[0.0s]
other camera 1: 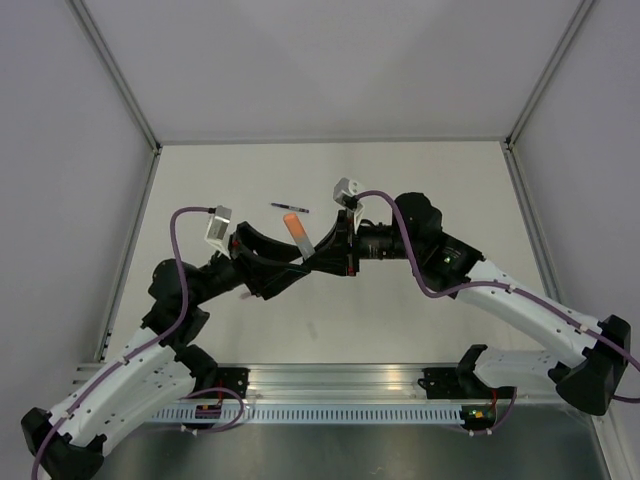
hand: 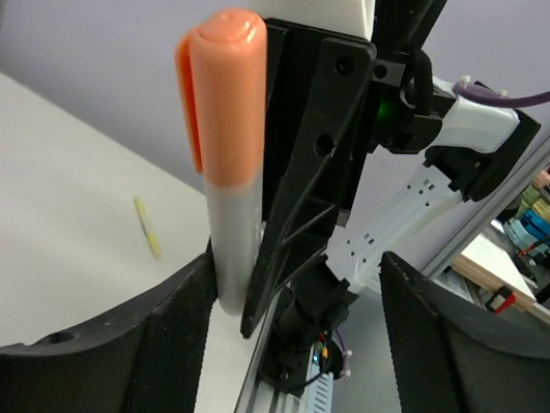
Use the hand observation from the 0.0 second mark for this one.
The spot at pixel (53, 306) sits 48.3 cm from the camera.
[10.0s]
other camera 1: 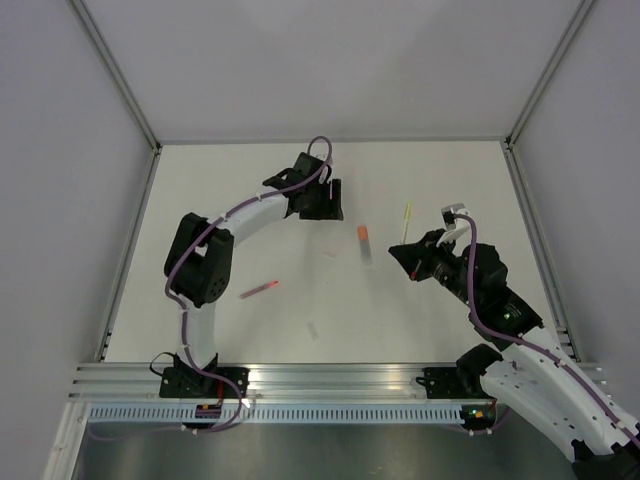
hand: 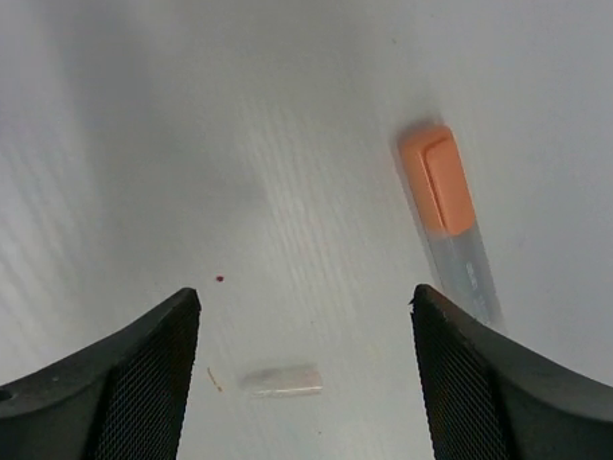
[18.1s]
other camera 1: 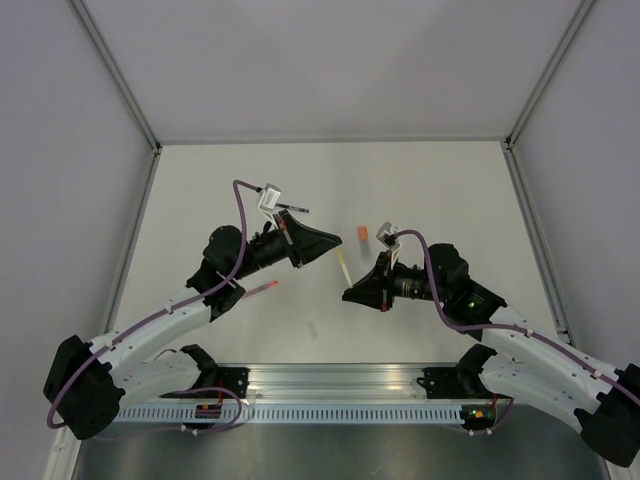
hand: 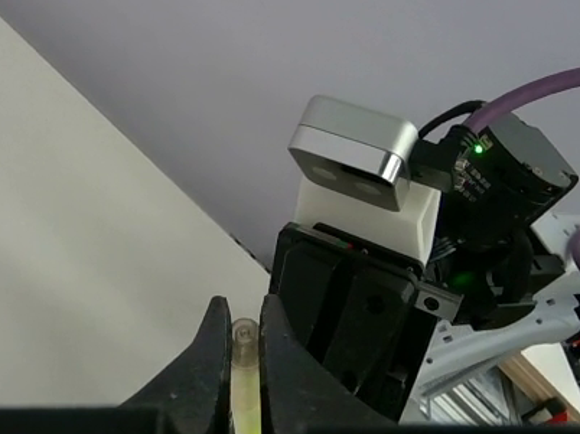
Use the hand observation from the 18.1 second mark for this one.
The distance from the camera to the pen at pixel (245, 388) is 9.5 cm.
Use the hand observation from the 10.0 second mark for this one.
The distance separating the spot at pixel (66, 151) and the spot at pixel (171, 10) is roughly 6.0 cm.
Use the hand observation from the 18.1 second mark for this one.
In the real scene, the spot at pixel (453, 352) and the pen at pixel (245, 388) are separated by 43.9 cm, point to point.
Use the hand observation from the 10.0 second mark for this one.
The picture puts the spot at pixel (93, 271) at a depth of 19.4 cm.
